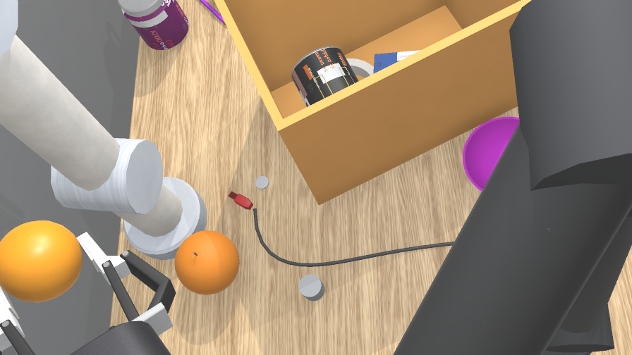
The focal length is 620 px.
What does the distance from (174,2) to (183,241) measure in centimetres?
37.2

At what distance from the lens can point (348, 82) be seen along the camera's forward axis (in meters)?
0.763

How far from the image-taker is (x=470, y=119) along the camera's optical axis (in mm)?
785

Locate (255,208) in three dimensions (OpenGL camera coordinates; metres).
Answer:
(-0.080, -0.042, -0.824)

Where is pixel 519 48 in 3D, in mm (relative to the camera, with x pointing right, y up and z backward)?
(74, 47, -224)

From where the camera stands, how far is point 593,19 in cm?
19.9

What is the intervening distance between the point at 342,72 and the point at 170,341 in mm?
402

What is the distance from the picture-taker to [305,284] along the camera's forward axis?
0.749m

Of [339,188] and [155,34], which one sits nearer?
[339,188]

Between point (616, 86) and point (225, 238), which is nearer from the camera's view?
point (616, 86)

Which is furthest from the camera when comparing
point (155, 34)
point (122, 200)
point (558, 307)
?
point (155, 34)

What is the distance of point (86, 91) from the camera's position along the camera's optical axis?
1.195m

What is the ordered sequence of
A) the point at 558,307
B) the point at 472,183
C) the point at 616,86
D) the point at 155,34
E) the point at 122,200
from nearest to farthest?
1. the point at 616,86
2. the point at 558,307
3. the point at 122,200
4. the point at 472,183
5. the point at 155,34

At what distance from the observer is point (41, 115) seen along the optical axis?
1.759 feet

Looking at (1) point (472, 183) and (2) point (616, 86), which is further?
(1) point (472, 183)

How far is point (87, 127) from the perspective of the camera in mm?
592

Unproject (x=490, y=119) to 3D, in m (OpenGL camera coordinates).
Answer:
(0.229, 0.076, -0.811)

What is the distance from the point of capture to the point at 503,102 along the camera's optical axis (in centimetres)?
78.3

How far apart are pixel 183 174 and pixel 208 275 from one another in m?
0.189

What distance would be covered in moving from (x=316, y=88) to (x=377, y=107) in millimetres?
130

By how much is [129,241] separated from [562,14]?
700 millimetres

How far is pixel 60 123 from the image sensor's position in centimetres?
55.8

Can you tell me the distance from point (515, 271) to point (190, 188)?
654mm
